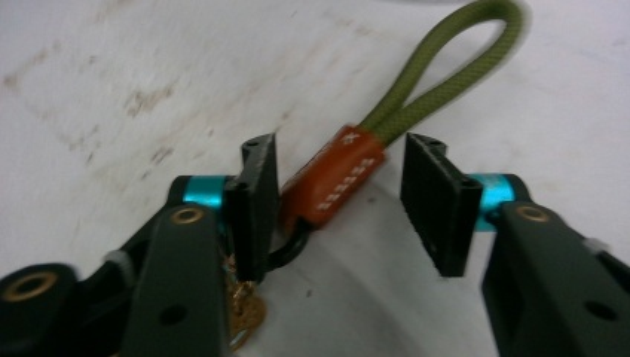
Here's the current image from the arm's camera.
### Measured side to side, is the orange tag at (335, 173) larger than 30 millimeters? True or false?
false

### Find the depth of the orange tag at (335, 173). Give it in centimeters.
10 centimeters

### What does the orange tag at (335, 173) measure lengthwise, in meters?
0.04 meters

